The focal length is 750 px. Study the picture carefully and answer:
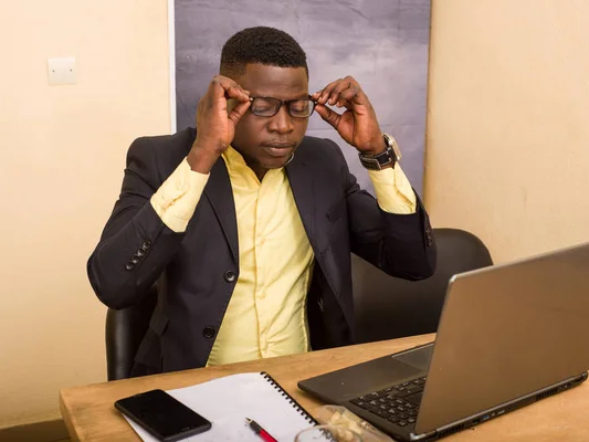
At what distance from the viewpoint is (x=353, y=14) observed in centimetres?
260

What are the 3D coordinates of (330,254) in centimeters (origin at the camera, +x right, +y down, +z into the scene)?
(8, 7, 164)

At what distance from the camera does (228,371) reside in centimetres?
131

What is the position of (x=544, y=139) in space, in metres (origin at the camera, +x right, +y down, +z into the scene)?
(0.75, -0.25, 2.28)

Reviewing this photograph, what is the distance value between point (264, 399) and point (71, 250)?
55.2 inches

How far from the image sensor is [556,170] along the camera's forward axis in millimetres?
2238

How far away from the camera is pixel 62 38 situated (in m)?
2.26

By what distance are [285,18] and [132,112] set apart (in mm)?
597

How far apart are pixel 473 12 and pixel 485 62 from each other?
0.59 feet

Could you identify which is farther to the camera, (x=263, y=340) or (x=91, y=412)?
(x=263, y=340)

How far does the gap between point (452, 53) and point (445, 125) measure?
9.9 inches

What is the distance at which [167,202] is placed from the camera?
1393mm

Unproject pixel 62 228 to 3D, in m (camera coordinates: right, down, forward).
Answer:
(-0.74, 0.02, 2.39)

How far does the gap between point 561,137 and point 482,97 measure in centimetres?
38

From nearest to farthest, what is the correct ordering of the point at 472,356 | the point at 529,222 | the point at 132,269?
the point at 472,356
the point at 132,269
the point at 529,222

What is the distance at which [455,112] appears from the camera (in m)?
2.65

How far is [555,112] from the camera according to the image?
7.32ft

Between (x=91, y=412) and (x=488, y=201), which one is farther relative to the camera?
(x=488, y=201)

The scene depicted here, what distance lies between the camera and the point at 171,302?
1.55m

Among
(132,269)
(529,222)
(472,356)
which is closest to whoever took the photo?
(472,356)

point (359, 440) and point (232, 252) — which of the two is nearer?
point (359, 440)

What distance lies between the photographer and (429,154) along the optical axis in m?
2.79

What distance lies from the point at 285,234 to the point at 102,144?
98cm
